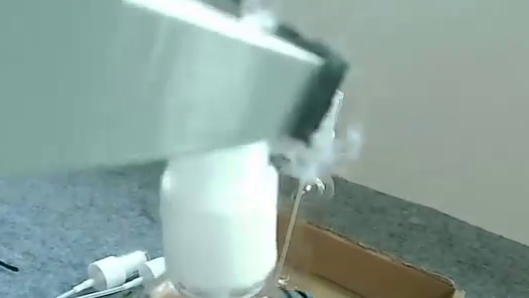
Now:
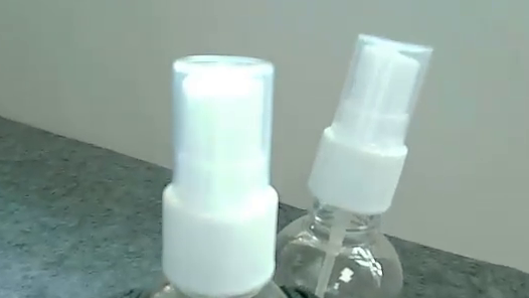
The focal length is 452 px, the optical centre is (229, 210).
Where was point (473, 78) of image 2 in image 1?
[413, 85]
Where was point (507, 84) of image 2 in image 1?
[433, 91]
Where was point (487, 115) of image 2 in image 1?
[421, 109]
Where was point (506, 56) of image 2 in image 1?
[433, 74]
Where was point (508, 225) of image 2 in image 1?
[430, 180]
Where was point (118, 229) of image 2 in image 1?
hidden
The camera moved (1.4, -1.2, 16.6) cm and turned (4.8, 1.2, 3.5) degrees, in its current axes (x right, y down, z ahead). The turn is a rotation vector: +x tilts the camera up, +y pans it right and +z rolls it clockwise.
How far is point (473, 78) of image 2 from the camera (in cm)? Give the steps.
In image 1: (413, 85)
Lens distortion: small
Corrected for the turn = (413, 85) rotated by (-4.8, -1.2, -3.5) degrees = (392, 115)
Disparity in x = 392 - 473 = -81 px
Pixels from centre = 392 - 229 = 163 px
Depth = (focal length * move right - pixels from centre * move ahead) / disparity = (452 * 1.4 - 163 * 16.6) / (-81) = (632.8 - 2705.8) / (-81) = -2073 / (-81) = 25.6 cm
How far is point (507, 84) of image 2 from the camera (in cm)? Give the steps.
In image 1: (433, 91)
Lens distortion: small
Corrected for the turn = (433, 91) rotated by (-4.8, -1.2, -3.5) degrees = (412, 120)
Disparity in x = 412 - 507 = -95 px
Pixels from centre = 412 - 229 = 183 px
Depth = (focal length * move right - pixels from centre * move ahead) / disparity = (452 * 1.4 - 183 * 16.6) / (-95) = (632.8 - 3037.8) / (-95) = -2405 / (-95) = 25.3 cm
